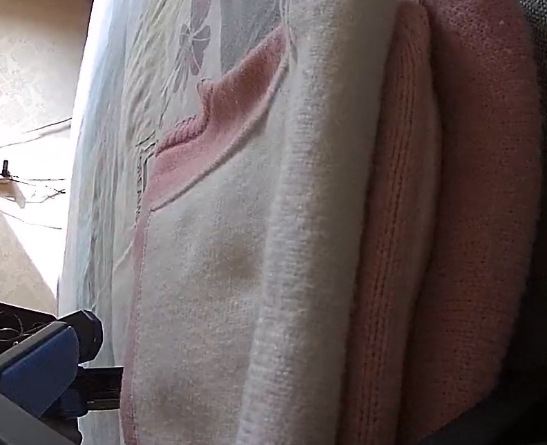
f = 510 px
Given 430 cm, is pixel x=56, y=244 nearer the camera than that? Yes
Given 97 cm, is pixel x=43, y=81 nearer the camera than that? No
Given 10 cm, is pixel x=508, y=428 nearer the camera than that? Yes
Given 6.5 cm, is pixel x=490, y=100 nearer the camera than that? No
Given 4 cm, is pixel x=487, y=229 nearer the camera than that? No
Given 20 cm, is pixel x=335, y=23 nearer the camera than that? Yes
